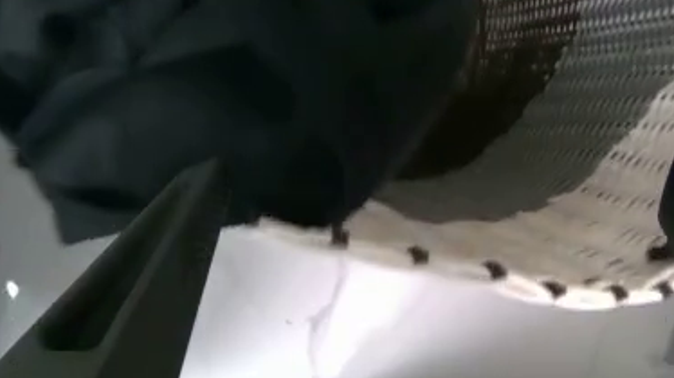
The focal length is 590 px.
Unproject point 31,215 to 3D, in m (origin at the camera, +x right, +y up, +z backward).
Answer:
(-0.283, -0.025, -0.575)

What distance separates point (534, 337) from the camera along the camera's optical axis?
82.4cm

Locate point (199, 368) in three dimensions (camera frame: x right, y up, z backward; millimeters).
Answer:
(-150, -198, -662)

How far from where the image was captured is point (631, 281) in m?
0.264

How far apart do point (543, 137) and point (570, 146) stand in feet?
0.150

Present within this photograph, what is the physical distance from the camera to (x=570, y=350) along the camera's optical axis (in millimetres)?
851

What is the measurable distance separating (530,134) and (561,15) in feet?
0.487

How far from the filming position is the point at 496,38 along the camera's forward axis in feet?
2.109

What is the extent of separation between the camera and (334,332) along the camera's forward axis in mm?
718

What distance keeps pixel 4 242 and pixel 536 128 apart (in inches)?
19.82

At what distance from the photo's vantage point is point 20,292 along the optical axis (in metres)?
0.578

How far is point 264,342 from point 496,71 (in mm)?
410

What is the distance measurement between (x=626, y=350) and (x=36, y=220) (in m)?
0.842

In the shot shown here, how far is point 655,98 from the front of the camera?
1.414 feet

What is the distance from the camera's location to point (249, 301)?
0.676 m

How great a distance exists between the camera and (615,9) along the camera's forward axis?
52.8cm

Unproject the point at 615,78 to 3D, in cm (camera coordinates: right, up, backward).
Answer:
(24.5, 9.8, -48.8)
